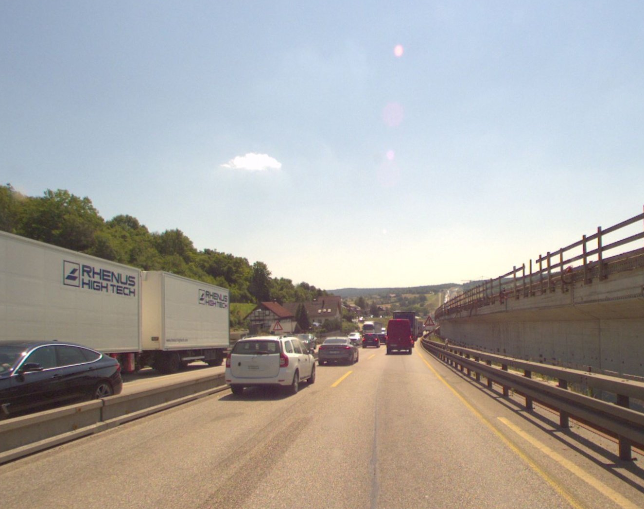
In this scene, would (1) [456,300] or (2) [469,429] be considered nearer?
(2) [469,429]

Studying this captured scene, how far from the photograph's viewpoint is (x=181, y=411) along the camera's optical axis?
971 centimetres

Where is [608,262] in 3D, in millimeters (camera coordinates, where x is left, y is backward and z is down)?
(-8938, -13983, 204)

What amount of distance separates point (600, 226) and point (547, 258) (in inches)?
187

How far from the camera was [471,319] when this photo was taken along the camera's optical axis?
134 ft

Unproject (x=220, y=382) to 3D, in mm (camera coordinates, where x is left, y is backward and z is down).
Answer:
(2829, -13234, 3576)

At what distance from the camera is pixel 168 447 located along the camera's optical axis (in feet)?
21.1

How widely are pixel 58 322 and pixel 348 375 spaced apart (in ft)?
30.2

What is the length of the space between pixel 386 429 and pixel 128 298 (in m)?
12.3

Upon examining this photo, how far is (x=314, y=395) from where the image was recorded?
11552 millimetres

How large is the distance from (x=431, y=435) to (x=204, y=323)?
17779mm

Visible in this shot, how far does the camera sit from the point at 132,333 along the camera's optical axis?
55.3 feet

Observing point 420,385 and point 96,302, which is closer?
point 420,385

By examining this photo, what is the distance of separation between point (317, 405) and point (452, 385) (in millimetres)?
5229

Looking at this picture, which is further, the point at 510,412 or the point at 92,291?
the point at 92,291

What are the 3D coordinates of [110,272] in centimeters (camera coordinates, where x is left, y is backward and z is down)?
(668, -1599, 67)

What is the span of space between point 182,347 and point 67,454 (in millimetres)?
14180

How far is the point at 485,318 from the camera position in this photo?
34.9 metres

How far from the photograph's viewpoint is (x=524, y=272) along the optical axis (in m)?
22.5

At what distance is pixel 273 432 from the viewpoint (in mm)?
7163

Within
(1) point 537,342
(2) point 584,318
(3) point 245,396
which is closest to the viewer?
(3) point 245,396

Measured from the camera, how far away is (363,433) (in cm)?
689

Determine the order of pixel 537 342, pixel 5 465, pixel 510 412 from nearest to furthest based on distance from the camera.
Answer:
pixel 5 465, pixel 510 412, pixel 537 342
